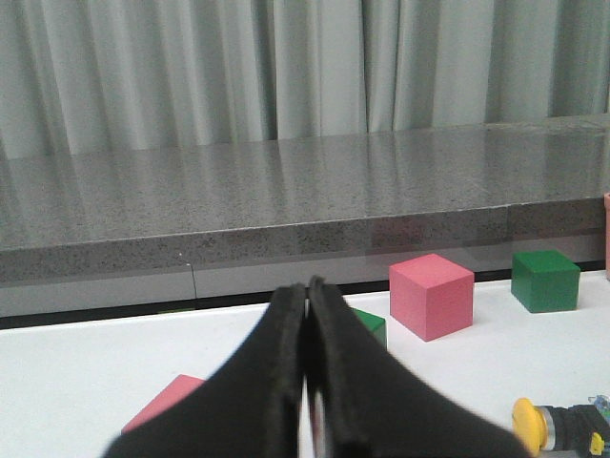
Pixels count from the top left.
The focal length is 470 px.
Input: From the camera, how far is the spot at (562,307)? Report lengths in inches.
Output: 19.6 in
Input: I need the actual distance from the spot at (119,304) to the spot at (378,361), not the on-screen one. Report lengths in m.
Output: 0.542 m
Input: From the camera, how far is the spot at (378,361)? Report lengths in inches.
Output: 3.2 in
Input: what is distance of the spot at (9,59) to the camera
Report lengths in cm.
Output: 105.7 cm
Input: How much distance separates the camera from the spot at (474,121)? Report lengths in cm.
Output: 116.5 cm
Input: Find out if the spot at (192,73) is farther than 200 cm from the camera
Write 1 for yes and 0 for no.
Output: 0
